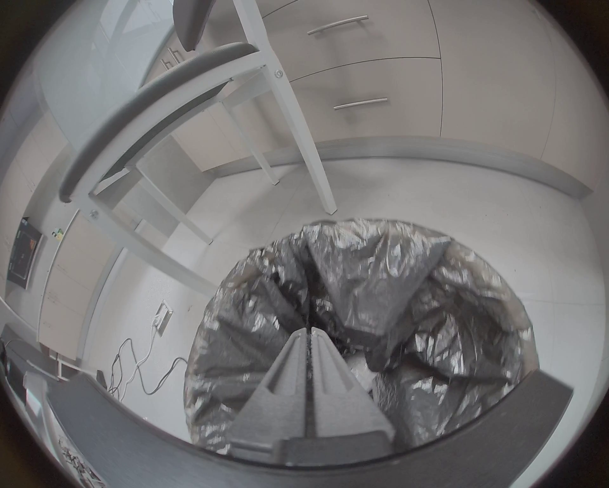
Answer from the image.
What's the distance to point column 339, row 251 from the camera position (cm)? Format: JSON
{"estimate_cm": 10.5}
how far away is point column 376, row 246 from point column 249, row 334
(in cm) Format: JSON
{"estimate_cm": 11.0}
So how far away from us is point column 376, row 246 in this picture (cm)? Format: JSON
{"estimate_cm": 10.0}
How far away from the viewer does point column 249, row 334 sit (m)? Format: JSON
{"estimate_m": 0.111}
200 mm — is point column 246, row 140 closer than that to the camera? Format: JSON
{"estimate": false}
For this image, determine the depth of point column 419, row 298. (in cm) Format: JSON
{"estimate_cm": 8.9}
